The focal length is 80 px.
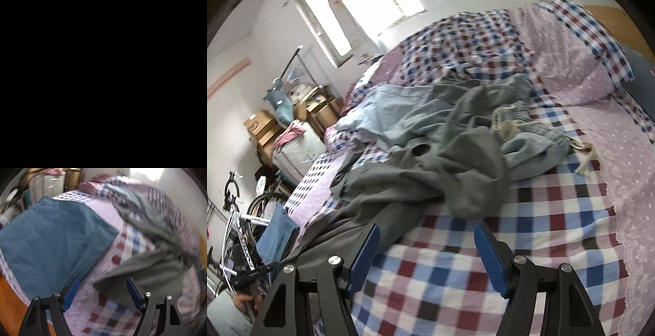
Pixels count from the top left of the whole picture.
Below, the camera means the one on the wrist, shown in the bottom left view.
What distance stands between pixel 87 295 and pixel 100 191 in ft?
2.14

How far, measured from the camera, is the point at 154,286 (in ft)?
0.52

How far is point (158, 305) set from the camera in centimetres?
5.5

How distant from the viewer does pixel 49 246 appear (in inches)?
5.23

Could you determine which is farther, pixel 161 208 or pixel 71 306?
pixel 161 208

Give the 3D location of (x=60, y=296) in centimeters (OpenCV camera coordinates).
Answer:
(-4.2, 4.0, 6.6)

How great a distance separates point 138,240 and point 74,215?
0.21 meters

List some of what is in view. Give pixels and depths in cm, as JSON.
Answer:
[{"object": "flat teal-blue cloth", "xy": [51, 240], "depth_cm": 13.8}]

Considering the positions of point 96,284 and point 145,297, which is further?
point 96,284

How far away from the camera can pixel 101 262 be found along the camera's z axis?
17.2 centimetres

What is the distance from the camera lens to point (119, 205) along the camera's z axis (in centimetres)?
46.0

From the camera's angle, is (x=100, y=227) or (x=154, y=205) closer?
(x=100, y=227)

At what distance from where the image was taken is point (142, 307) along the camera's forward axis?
0.189 ft

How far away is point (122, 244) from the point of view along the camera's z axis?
0.694 feet

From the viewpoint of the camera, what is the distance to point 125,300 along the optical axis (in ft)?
0.47

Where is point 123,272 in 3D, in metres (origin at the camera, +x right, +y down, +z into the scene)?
(0.046, 0.030, 0.160)

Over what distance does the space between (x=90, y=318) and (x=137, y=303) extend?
0.399ft

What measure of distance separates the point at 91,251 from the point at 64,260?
0.05 meters
